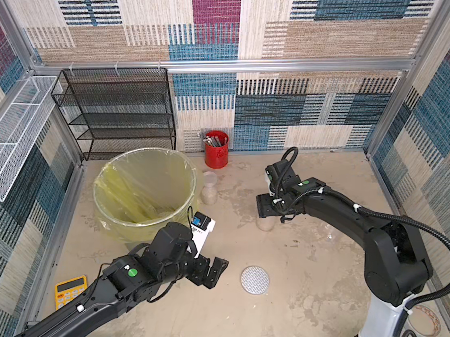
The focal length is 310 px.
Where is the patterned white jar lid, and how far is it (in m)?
(254, 280), 0.893 m
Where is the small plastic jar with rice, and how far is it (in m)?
(208, 194), 1.042 m
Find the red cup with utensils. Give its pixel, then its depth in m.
(216, 142), 1.058 m
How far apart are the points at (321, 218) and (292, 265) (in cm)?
33.4
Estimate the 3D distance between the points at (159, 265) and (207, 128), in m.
0.727
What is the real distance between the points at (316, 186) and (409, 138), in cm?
56.9
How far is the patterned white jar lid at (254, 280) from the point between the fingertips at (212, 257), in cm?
20.9
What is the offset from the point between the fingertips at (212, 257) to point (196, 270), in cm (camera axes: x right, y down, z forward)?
-3.4, 0.5, -9.8
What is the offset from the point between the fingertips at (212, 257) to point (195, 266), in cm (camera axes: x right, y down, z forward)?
-3.5, -0.5, -9.9
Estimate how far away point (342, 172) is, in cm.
115.4
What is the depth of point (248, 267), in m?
0.924
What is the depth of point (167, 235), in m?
0.555
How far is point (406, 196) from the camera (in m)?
1.060
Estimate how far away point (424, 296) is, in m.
0.511
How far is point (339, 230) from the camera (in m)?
0.609
